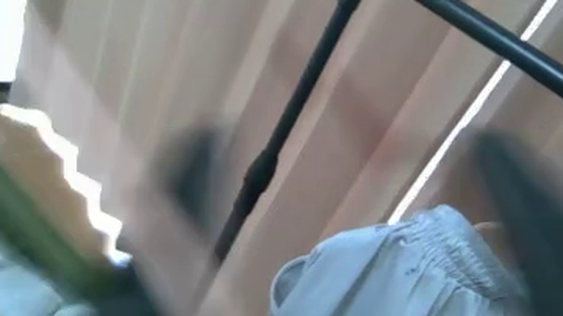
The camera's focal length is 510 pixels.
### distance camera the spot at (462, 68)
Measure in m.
0.707 metres.

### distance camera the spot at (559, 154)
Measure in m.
0.664 metres.

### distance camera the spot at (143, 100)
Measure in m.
1.156 metres.

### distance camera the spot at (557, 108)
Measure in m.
0.651 metres.

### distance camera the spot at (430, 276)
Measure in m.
0.390 metres.

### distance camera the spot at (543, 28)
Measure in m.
0.629 metres.

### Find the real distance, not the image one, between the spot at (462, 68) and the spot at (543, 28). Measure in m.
0.117 metres.

